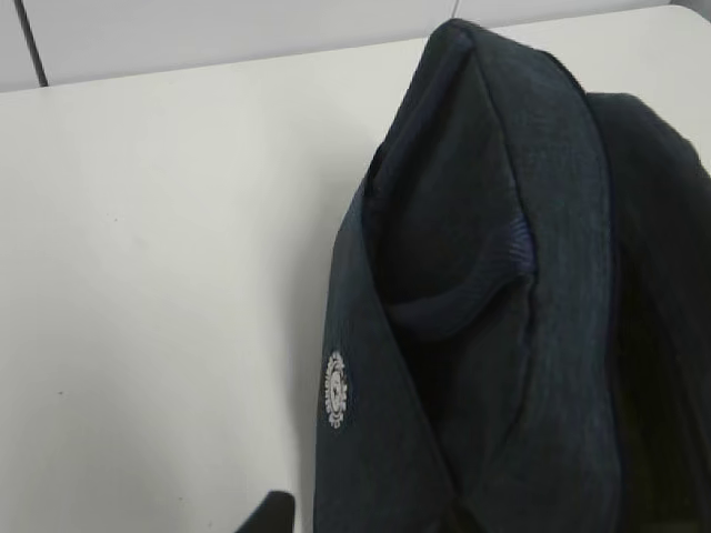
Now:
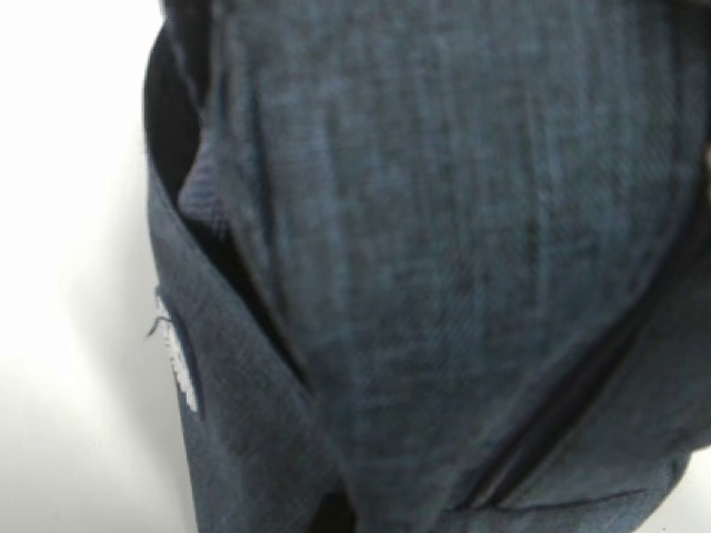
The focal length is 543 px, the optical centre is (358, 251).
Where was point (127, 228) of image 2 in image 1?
[317, 258]
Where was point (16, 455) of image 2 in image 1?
[224, 380]
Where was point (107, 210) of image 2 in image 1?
[307, 243]
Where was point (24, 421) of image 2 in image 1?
[234, 361]
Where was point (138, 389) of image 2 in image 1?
[301, 364]
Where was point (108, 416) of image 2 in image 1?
[280, 375]
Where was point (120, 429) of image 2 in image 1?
[285, 385]
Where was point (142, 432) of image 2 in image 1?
[297, 392]
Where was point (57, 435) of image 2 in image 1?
[249, 376]
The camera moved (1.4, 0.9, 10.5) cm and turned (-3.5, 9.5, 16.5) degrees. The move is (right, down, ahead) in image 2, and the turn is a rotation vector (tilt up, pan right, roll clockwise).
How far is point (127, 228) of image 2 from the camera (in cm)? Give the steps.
Same point in image 1: (317, 258)
Lens distortion: small
Corrected for the turn = (317, 258) rotated by (3.5, -9.5, -16.5) degrees = (225, 250)
Parallax in x = 225 − 127 = 98 px
Pixels from centre = 225 − 358 = -133 px
Depth = (focal length × move right − pixels from centre × move ahead) ÷ parallax = (543 × 1.4 − (-133) × 10.5) ÷ 98 = (760.2 − (-1396.5)) ÷ 98 = 2156.7 ÷ 98 = 22.0 cm
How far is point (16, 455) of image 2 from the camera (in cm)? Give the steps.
Same point in image 1: (224, 380)
Lens distortion: small
Corrected for the turn = (224, 380) rotated by (3.5, -9.5, -16.5) degrees = (168, 398)
Parallax in x = 168 − 16 = 152 px
Pixels from centre = 168 − 358 = -190 px
Depth = (focal length × move right − pixels from centre × move ahead) ÷ parallax = (543 × 1.4 − (-190) × 10.5) ÷ 152 = (760.2 − (-1995)) ÷ 152 = 2755.2 ÷ 152 = 18.1 cm
